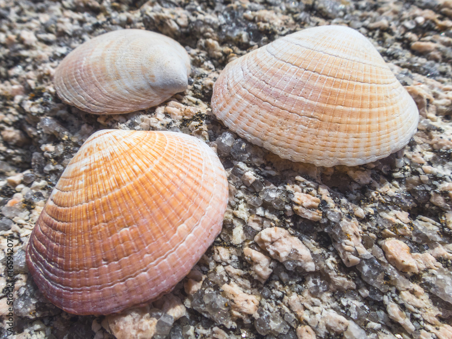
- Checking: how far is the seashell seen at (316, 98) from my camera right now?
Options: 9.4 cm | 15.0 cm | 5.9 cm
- 5.9 cm
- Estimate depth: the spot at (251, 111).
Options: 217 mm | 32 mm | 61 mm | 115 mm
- 61 mm
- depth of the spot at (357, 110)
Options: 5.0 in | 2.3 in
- 2.3 in
